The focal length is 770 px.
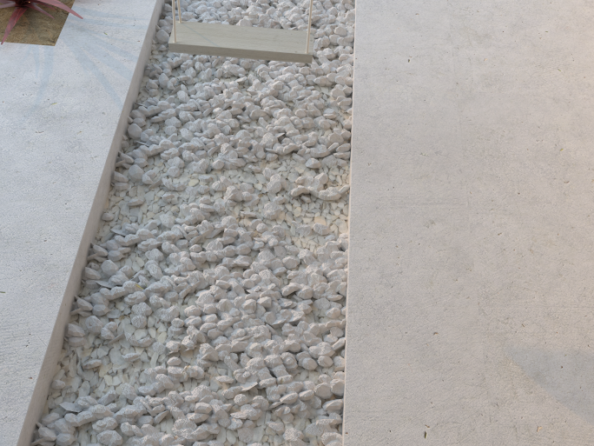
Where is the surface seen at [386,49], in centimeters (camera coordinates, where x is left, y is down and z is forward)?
(-36, -70, 323)

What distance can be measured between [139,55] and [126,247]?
0.90 meters

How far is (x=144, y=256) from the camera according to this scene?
247 cm

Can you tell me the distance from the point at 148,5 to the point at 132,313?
1493 mm

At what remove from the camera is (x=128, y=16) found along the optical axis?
125 inches

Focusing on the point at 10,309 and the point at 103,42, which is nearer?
the point at 10,309

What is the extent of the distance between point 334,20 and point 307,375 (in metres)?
1.77

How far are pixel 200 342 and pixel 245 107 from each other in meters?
1.07

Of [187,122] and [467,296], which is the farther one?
[187,122]

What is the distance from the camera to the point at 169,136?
2.84 metres

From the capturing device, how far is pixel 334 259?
2482 millimetres

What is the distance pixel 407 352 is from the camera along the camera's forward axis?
221 centimetres

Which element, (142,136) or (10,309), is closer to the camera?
(10,309)

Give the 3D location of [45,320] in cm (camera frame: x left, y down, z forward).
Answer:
(71, 27, 214)

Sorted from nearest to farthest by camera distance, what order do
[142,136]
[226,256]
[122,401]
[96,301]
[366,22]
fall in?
[122,401]
[96,301]
[226,256]
[142,136]
[366,22]

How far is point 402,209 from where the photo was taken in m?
2.61

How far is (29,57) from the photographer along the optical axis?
9.72 feet

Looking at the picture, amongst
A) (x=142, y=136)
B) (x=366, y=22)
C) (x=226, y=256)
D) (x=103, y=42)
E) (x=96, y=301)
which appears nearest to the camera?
(x=96, y=301)

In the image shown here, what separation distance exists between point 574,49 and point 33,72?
2.18 m

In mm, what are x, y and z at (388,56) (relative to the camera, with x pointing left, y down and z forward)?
(-369, -668, 3203)

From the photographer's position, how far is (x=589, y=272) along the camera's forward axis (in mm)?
2467

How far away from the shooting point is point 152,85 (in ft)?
9.92

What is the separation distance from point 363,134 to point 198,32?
2.31 ft
